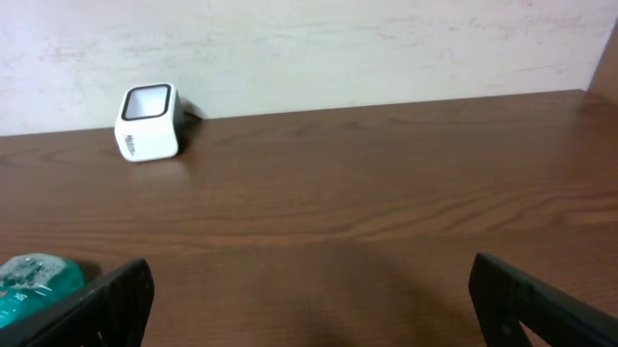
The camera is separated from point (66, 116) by 59.0 cm.
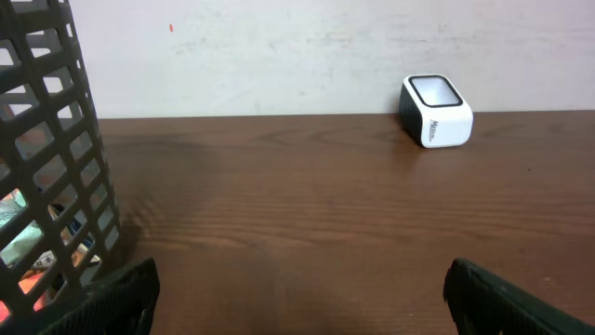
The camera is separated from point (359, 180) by 41.4 cm.
